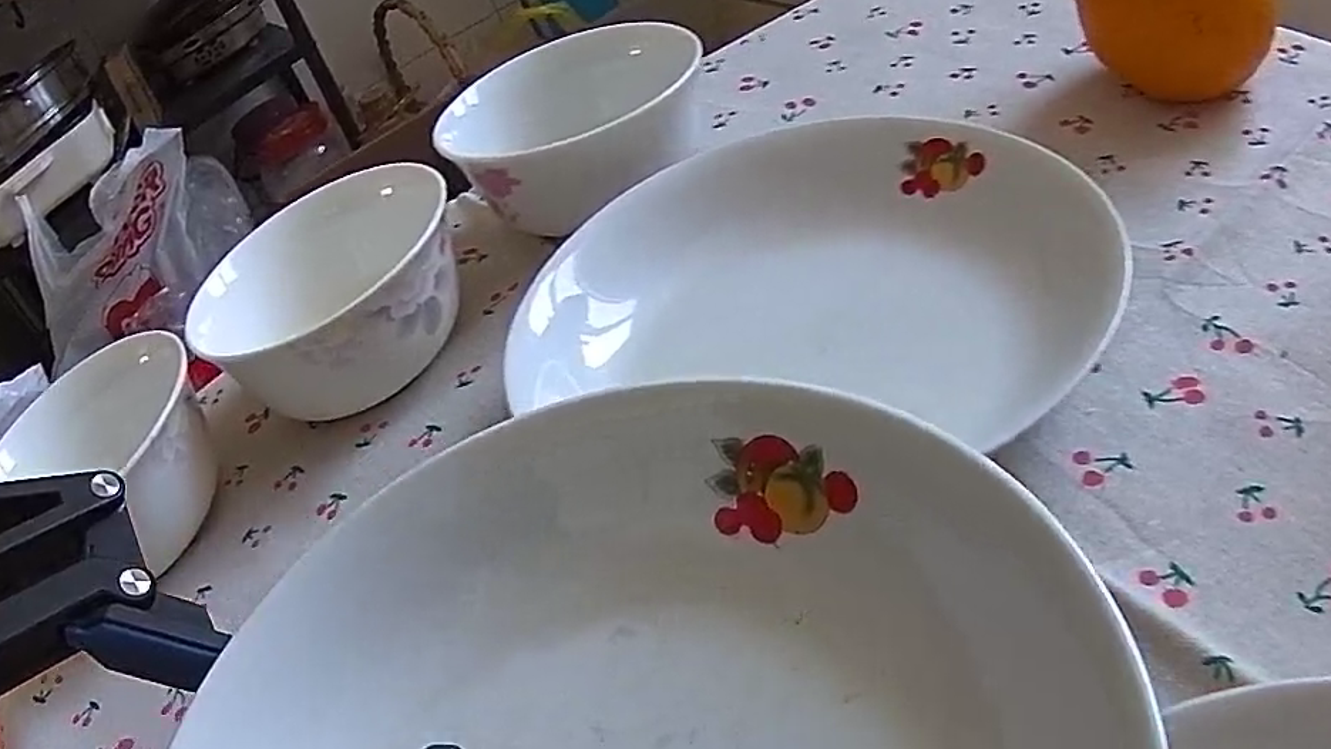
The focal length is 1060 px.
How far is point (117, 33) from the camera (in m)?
1.315
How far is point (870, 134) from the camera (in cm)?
35.1
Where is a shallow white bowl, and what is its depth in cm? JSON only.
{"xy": [291, 292], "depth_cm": 38.5}
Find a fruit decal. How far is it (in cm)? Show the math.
Pixel: (780, 491)
Edges: (783, 439), (783, 536)
Size in pixels = 536 - 439 = 97 px
Actual size ~ 1.6 cm
Depth = focal length * actual size / size in pixels = 1060 * 1.6 / 97 = 17.5 cm
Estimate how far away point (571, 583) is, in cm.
18.8
